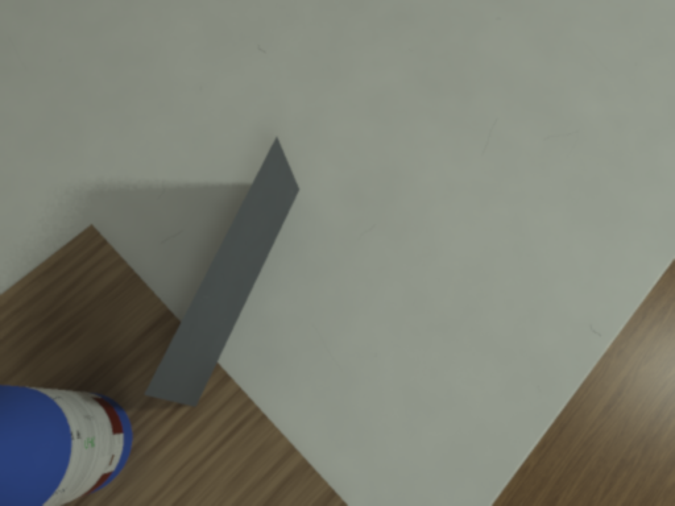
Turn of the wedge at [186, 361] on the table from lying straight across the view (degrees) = 68
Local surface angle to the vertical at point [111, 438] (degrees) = 0
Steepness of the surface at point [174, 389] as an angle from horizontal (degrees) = 78
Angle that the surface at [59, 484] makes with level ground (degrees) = 90
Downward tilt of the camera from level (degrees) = 72
